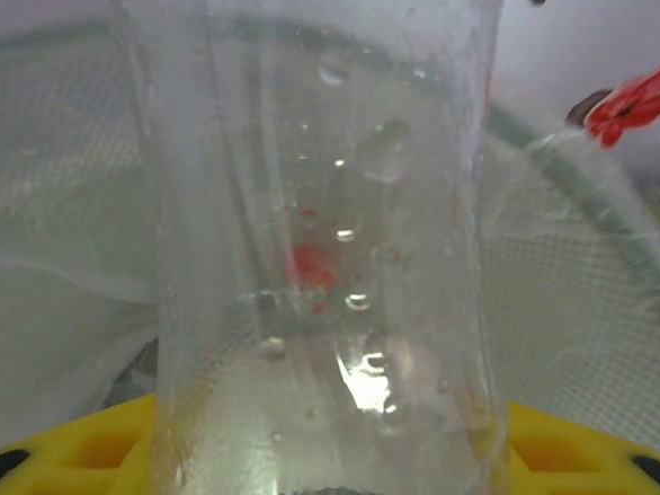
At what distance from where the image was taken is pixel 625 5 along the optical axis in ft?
0.95

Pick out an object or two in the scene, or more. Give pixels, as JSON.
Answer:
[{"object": "clear plastic bottle", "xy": [321, 254]}]

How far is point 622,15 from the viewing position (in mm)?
296

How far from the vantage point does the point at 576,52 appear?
32.4 cm

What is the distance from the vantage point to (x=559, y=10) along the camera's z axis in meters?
0.29

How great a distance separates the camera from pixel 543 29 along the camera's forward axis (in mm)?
306

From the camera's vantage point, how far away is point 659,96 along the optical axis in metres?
0.37

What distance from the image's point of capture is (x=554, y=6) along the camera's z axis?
0.29 m
